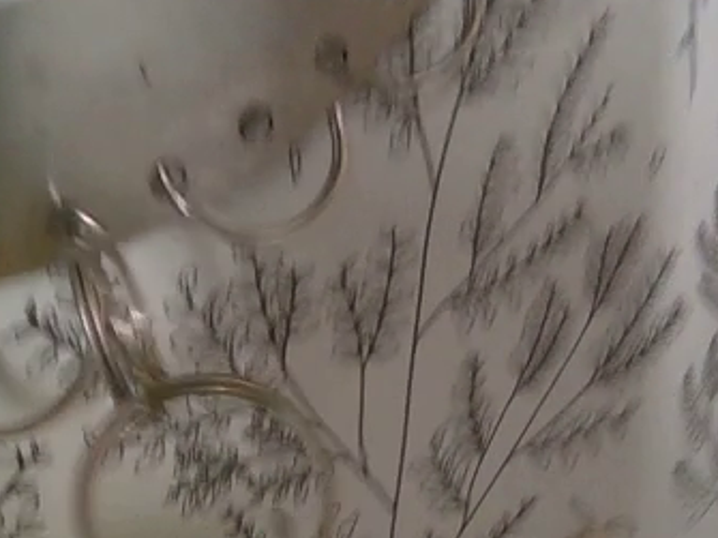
What depth does the camera see the spot at [296, 221] at? Use m.
~0.104 m
Is the camera closer to the spot at [650, 223] than to the spot at [204, 279]? Reply YES or NO.
NO
Is the distance from the camera to the spot at [584, 129] greater than the distance to the spot at [73, 243]? Reply YES or NO.
YES
Depth to the spot at [581, 498], please. Use m.
~0.145 m
How far from the camera would you say the spot at [491, 22] is? Use m.
~0.110 m
